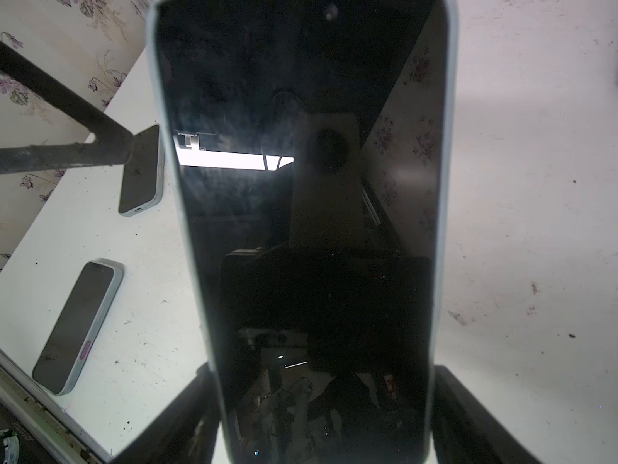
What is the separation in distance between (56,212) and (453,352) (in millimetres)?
648

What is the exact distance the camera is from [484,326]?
205mm

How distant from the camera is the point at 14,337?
0.41 meters

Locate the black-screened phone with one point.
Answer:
[304, 201]

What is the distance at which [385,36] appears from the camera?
2.33 inches

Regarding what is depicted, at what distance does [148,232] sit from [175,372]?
191mm

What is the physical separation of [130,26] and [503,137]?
81.0 centimetres

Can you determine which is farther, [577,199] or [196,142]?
[577,199]

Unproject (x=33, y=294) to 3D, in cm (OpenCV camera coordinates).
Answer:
(-42.8, 9.1, 43.0)

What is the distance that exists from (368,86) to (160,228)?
1.277ft

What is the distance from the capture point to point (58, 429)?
326 millimetres

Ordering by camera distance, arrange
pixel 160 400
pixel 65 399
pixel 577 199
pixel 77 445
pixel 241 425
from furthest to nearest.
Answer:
pixel 65 399 > pixel 77 445 > pixel 160 400 > pixel 577 199 > pixel 241 425

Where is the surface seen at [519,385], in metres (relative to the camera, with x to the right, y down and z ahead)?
(0.156, 0.107, 0.186)

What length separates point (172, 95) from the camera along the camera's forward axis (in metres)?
0.06

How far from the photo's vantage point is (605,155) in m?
0.21

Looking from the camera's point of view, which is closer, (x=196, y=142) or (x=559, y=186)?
(x=196, y=142)

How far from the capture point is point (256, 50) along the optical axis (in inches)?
2.44

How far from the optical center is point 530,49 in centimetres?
27.5
